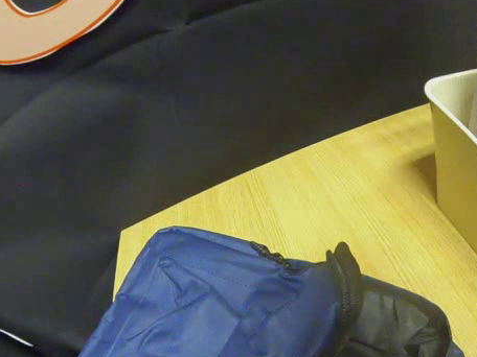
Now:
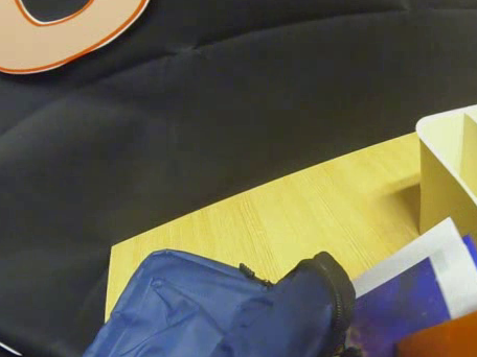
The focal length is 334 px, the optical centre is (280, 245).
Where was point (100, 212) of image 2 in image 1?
[104, 197]
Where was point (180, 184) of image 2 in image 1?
[185, 164]
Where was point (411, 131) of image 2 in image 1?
[423, 99]
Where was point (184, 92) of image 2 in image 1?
[181, 69]
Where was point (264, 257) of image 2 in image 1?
[274, 234]
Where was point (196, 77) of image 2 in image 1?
[191, 53]
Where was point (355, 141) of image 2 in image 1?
[364, 112]
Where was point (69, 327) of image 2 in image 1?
[78, 315]
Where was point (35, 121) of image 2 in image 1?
[31, 110]
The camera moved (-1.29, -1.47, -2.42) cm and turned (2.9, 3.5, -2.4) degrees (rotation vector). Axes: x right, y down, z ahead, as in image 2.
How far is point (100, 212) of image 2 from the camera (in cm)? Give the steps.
Same point in image 1: (104, 197)
Lens distortion: too large to triangulate
Depth: about 54.0 cm
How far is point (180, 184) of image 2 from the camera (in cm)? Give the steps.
Same point in image 1: (185, 164)
Lens distortion: too large to triangulate
Depth: about 55.7 cm
